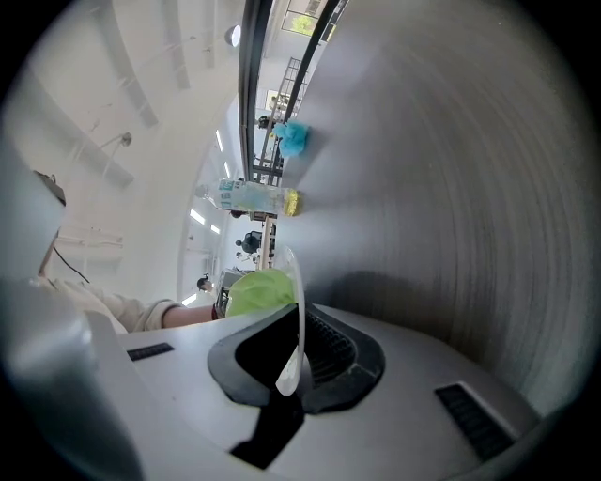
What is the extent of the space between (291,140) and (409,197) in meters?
0.295

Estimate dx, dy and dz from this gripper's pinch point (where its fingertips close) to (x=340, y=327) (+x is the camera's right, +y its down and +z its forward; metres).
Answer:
(0.030, -0.002, -0.034)

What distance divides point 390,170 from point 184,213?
281.1 cm

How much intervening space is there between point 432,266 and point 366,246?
45mm

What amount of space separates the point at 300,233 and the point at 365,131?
7.07 inches

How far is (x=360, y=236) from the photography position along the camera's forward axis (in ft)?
0.316

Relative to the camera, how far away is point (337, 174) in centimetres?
13.6

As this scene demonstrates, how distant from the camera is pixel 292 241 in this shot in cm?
29.3

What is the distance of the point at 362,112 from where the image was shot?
0.314 feet

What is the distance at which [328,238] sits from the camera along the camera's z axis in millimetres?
145

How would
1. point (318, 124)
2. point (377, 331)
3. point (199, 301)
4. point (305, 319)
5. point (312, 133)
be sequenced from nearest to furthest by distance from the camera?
1. point (377, 331)
2. point (305, 319)
3. point (318, 124)
4. point (312, 133)
5. point (199, 301)

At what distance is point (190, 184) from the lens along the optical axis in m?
2.048

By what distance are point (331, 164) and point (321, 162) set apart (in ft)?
0.123

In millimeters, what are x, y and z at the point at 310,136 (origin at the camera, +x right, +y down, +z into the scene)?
(18, -199, 245)

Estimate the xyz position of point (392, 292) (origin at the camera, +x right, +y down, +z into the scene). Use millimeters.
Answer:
(48, 29, 65)

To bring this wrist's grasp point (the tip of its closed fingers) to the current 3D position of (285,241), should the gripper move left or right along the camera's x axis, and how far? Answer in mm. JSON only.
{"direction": "left", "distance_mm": 32}

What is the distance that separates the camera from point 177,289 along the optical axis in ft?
5.920

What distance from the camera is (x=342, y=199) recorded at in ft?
0.410

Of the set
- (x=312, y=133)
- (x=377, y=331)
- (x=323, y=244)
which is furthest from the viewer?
(x=312, y=133)

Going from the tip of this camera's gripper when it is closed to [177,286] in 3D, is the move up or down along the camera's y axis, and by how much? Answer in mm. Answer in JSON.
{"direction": "down", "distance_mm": 731}

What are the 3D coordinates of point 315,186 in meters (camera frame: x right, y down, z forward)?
(0.020, -0.075, 0.199)

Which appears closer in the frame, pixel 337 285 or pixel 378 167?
pixel 378 167

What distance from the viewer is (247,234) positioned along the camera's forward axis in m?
3.420

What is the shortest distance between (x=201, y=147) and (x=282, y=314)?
3.354 metres

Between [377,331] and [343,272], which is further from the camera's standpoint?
[343,272]

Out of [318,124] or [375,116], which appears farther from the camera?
[318,124]

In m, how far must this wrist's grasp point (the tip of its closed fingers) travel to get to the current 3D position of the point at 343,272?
0.048
